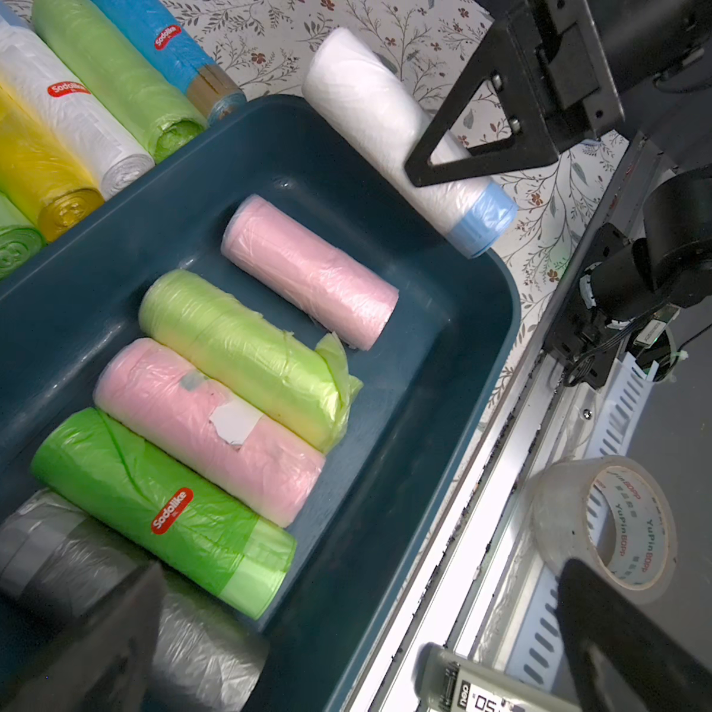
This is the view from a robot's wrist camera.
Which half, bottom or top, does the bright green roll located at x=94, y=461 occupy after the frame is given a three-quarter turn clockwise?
Bottom.
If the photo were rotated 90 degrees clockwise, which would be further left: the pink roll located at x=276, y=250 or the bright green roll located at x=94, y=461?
The bright green roll.
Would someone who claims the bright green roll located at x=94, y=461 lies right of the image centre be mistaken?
Yes.
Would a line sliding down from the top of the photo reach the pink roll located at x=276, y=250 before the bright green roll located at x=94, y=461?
Yes.
